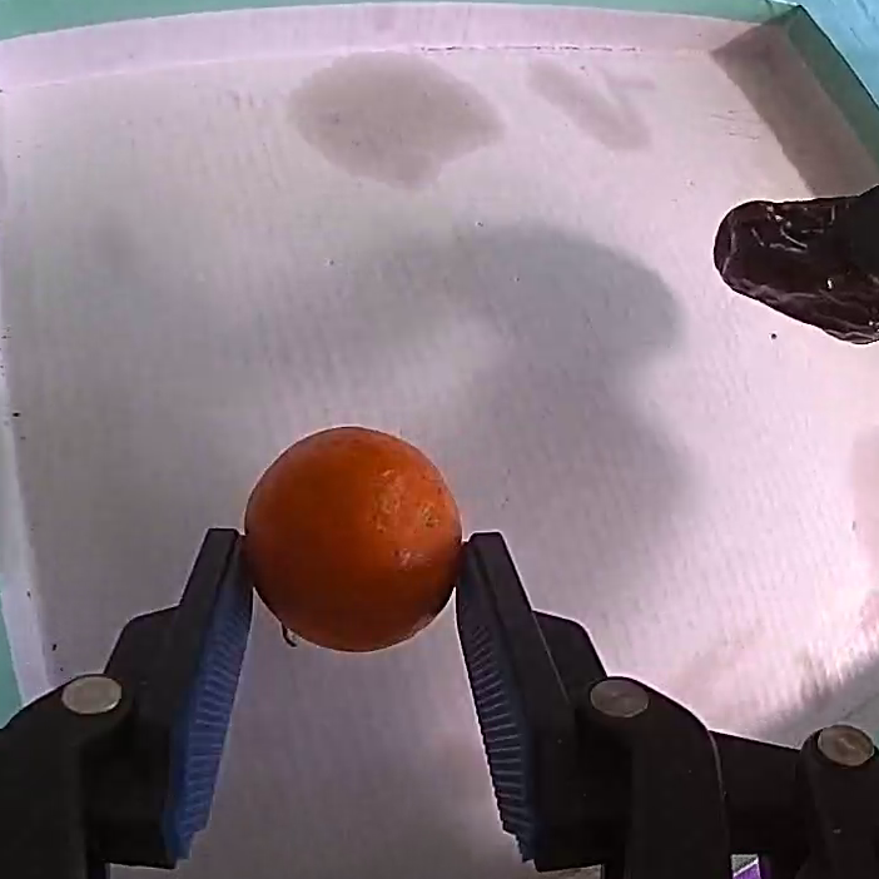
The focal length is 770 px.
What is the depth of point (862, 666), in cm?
15.5
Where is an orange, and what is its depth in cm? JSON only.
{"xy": [348, 526], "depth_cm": 10.3}
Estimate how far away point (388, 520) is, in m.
0.104
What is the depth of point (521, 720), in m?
0.074
